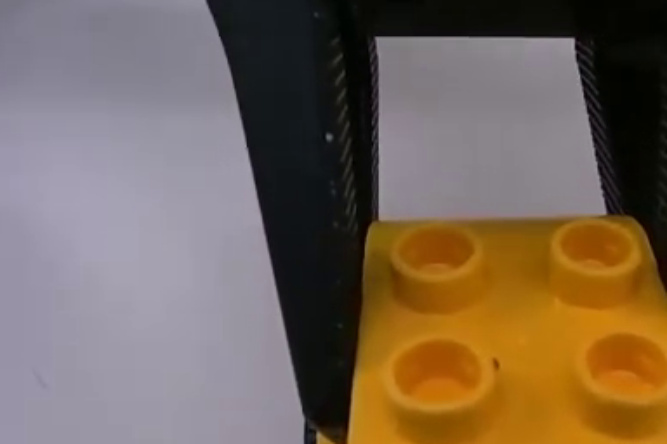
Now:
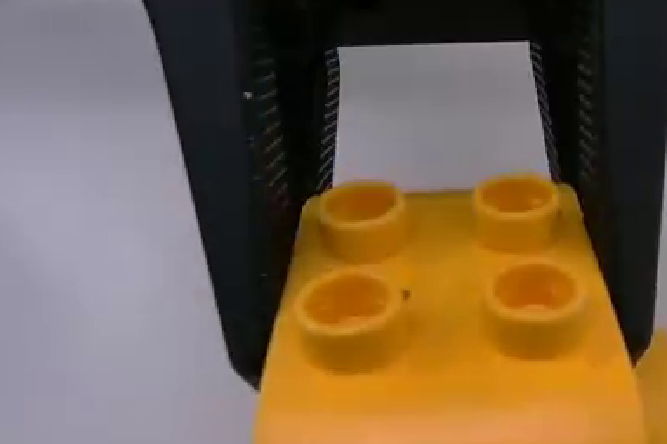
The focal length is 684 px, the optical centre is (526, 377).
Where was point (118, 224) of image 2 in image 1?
[157, 224]
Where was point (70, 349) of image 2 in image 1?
[109, 349]
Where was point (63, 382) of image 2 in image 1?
[102, 382]
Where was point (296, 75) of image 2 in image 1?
[355, 80]
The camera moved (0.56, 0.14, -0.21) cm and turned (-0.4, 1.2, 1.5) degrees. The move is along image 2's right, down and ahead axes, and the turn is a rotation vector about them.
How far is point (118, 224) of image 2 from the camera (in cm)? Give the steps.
Match in image 1: (157, 224)
Lens distortion: small
Corrected for the turn = (157, 224) rotated by (0.4, -1.2, -1.5) degrees = (134, 227)
Parallax in x = 134 - 118 = 16 px
Pixels from centre = 134 - 526 = -392 px
Depth = (focal length * move right - pixels from centre * move ahead) / parallax = (684 * 0.56 - (-392) * (-0.21)) / 16 = (383.04 - 82.32) / 16 = 300.72 / 16 = 18.8 cm
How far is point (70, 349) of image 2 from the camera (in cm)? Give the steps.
Match in image 1: (109, 349)
Lens distortion: too large to triangulate
Depth ≈ 15.2 cm
